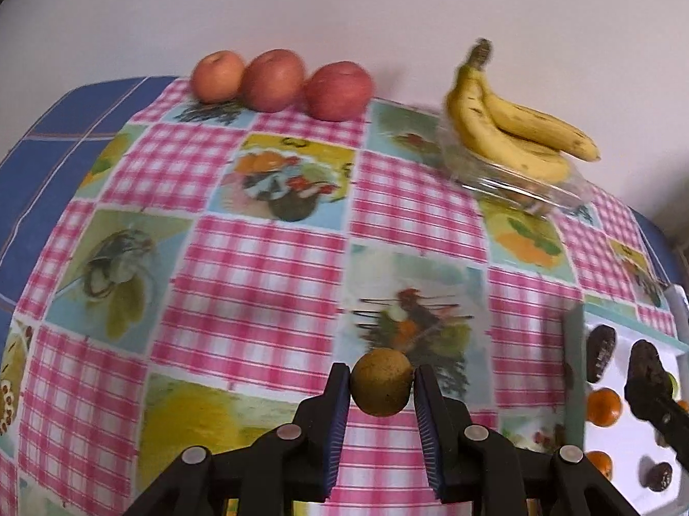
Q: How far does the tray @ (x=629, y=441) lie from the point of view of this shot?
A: ~218 millimetres
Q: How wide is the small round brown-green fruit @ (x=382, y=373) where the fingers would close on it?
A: ~21 millimetres
